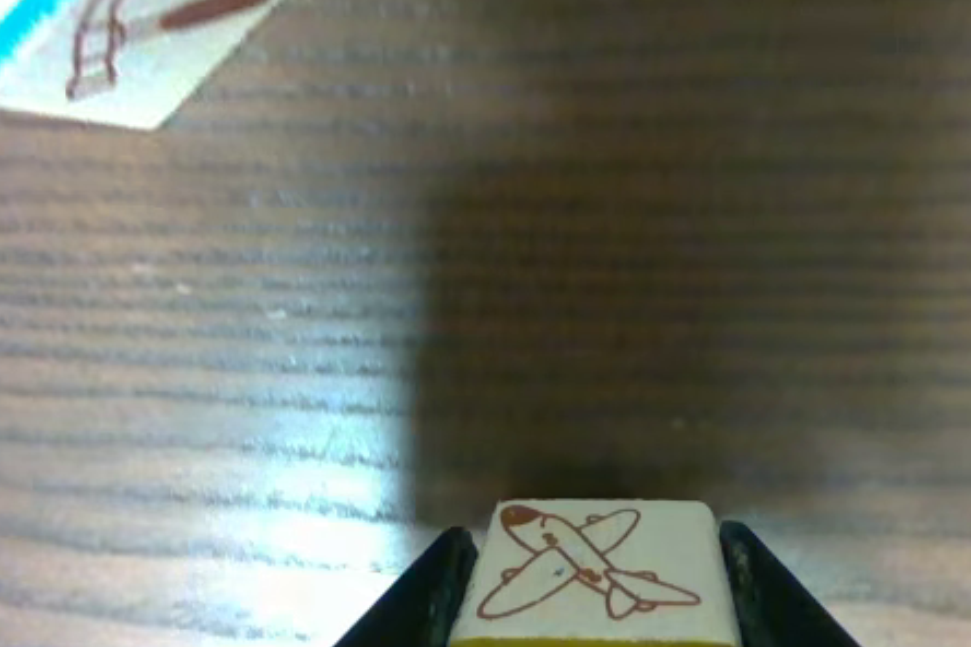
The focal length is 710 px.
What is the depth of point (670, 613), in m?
0.076
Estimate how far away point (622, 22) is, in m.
0.094
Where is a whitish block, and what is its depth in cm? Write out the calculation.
Position in the image: (598, 637)
Edges: (462, 612), (733, 612)
Size in pixels = 733 - 462 = 271 px
True size ~ 2.9 cm
Distance = focal length * true size / size in pixels = 710 * 2.9 / 271 = 7.6 cm
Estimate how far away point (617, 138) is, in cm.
9.7
